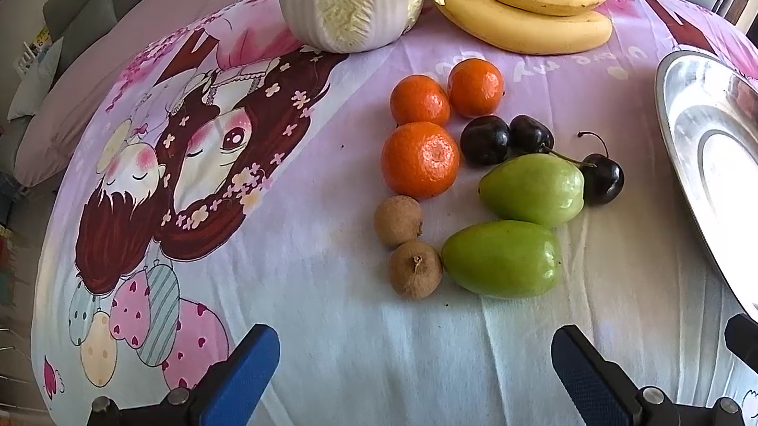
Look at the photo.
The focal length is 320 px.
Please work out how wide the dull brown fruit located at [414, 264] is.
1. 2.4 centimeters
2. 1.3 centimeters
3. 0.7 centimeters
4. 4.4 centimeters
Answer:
1.
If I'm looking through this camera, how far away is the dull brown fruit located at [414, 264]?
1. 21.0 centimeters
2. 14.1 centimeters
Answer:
2.
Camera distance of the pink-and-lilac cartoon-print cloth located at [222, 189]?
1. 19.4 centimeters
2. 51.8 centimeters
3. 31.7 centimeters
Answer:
1.
